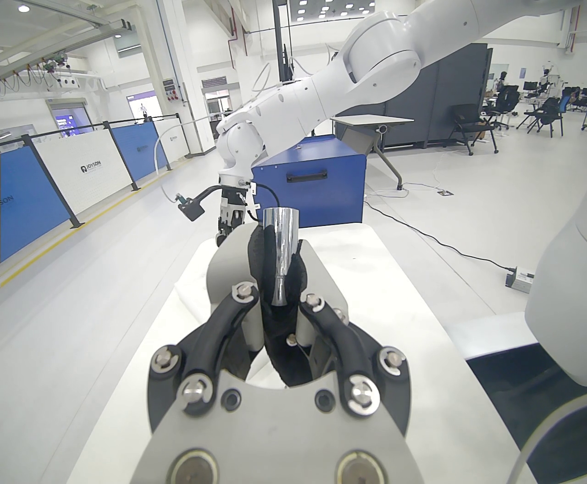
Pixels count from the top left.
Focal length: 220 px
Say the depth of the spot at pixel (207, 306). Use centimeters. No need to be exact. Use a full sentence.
Along the camera's viewing axis, the spot at pixel (207, 306) is 48 cm out.
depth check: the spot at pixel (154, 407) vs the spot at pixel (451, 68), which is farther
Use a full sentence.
Out of the spot at pixel (154, 407) and the spot at pixel (451, 68), the one further from the camera is the spot at pixel (451, 68).
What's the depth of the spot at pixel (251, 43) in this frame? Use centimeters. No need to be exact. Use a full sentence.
The depth at the spot at pixel (251, 43) is 572 cm.
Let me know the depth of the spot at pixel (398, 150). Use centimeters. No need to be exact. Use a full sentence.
From where the picture was taken, the spot at pixel (398, 150) is about 406 cm away.
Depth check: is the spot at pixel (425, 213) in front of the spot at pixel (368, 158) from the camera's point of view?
yes
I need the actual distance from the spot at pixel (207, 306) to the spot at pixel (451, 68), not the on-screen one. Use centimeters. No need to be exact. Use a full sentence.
The spot at pixel (207, 306) and the spot at pixel (451, 68) are 478 cm apart.
